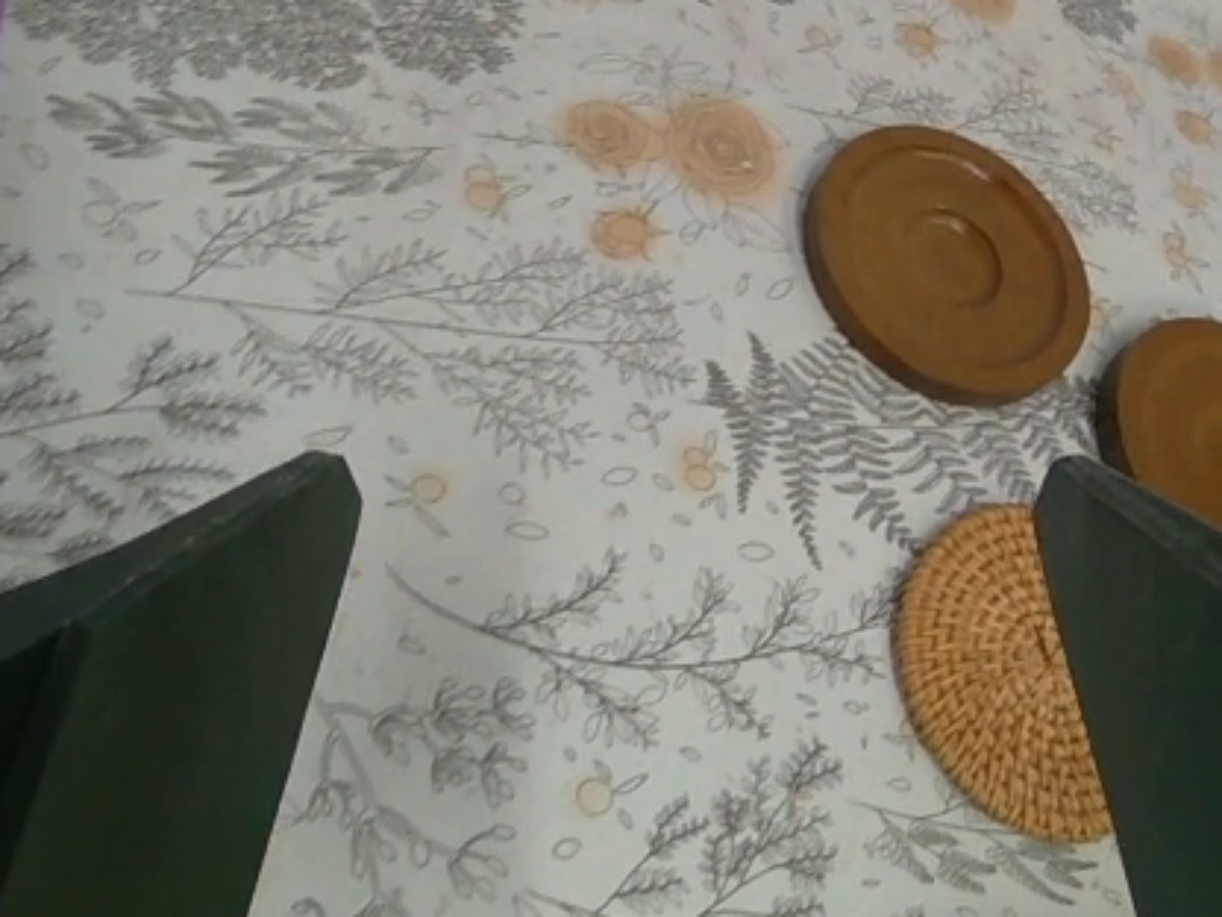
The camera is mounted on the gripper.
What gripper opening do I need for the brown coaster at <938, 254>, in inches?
4 in, roughly.

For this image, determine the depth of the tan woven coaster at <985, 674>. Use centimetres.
It's about 33 cm away.

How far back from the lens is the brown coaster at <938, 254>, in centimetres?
40 cm or so.

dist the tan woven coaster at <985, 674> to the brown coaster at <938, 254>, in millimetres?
The distance is about 144 mm.

